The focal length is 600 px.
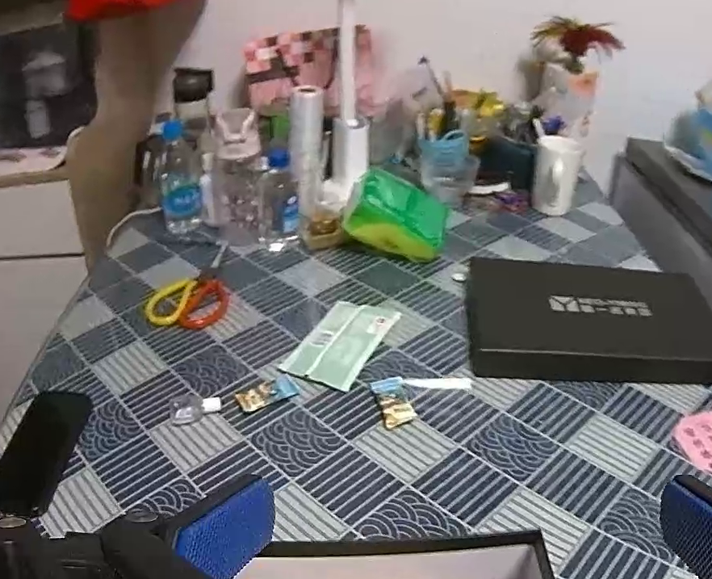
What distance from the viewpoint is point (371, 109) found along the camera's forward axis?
1.119 meters

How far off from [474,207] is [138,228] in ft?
1.879

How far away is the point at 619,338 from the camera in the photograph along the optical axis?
64.8 centimetres

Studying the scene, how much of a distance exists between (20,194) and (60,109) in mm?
170

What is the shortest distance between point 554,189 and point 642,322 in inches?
14.09

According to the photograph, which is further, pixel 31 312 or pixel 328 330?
pixel 31 312

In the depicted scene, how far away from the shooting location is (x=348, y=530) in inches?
19.29

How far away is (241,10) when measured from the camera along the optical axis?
1.146 metres

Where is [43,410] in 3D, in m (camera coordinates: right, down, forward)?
(-0.350, 0.123, 0.595)

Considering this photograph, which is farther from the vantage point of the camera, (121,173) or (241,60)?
(241,60)

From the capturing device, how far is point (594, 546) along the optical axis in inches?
18.11

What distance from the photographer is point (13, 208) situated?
37.32 inches

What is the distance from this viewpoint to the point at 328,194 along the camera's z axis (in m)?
0.987

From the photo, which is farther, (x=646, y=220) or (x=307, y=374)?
(x=646, y=220)

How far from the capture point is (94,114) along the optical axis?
3.251 feet

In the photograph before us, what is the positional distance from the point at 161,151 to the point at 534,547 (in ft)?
2.586

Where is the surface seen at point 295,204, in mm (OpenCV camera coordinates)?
(-90, -122, 865)

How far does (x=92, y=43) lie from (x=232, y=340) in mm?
630

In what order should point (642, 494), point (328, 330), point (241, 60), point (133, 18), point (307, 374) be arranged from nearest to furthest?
point (642, 494), point (307, 374), point (328, 330), point (133, 18), point (241, 60)

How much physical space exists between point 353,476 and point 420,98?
73.0cm

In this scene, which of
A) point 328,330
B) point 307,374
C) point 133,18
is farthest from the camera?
point 133,18

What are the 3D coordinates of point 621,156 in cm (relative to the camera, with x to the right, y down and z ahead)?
(59.7, -31.7, 127.1)

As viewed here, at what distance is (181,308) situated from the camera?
75.1 centimetres
